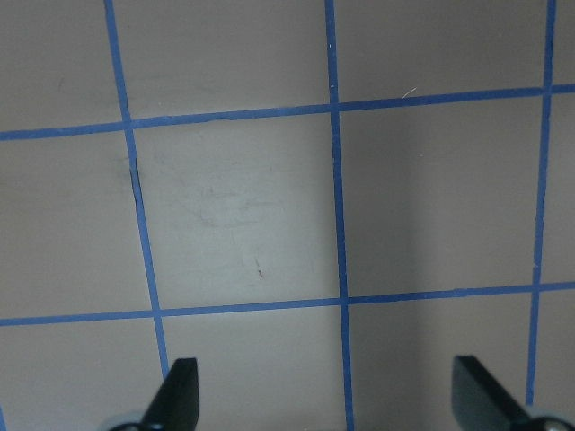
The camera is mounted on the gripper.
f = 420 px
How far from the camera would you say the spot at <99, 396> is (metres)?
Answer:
0.561
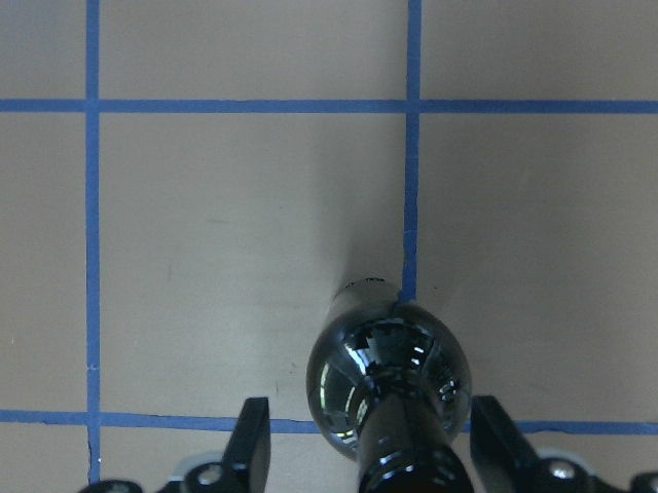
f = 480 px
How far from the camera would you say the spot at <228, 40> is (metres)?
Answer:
0.353
